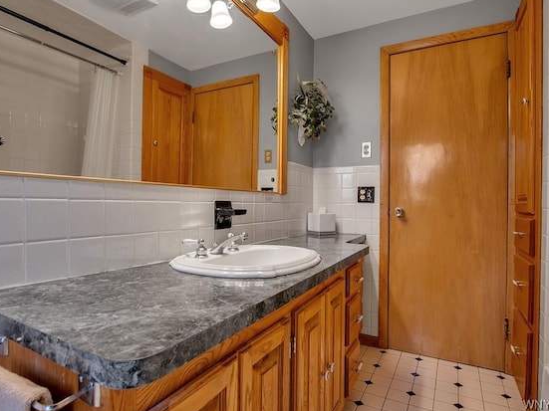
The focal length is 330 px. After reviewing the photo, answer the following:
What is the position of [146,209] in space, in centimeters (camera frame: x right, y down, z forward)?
(-46, 1, 115)

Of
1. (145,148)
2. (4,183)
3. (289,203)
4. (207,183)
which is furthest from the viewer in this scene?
(289,203)

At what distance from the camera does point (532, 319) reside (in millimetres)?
1587

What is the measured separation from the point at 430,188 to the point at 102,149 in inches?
77.3

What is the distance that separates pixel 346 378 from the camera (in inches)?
60.2

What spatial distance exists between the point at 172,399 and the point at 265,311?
10.9 inches

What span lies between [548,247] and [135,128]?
1.81 metres

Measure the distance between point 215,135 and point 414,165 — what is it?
1409mm

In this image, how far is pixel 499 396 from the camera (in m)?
1.78

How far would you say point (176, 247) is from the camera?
4.17 feet

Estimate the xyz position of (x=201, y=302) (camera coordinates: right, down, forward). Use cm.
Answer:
(-17, 22, 73)

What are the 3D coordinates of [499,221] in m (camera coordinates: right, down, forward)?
(1.37, 0.10, 2.03)

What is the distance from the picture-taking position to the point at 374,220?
7.67 feet

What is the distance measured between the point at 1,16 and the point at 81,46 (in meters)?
0.20

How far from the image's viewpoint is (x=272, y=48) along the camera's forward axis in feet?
6.44

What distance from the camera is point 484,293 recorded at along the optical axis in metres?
2.06

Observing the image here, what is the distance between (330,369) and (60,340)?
1.08 m

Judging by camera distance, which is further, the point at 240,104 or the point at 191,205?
the point at 240,104

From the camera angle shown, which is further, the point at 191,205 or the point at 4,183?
the point at 191,205

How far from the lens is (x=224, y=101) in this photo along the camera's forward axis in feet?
5.19

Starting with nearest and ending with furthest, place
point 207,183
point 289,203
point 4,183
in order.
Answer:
point 4,183, point 207,183, point 289,203

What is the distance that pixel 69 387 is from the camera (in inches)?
21.1

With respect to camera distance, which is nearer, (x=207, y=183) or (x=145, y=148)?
(x=145, y=148)
